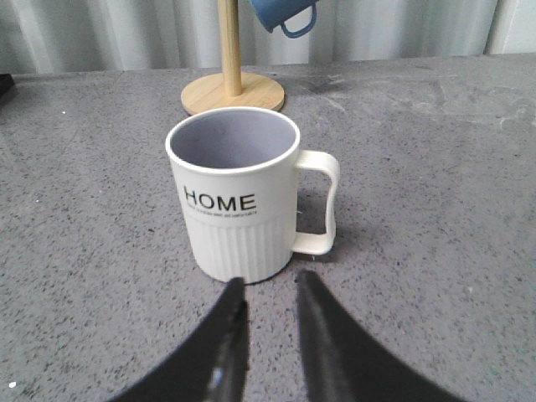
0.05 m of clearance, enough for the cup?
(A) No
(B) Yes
(A) No
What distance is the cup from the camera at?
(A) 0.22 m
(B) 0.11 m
(A) 0.22 m
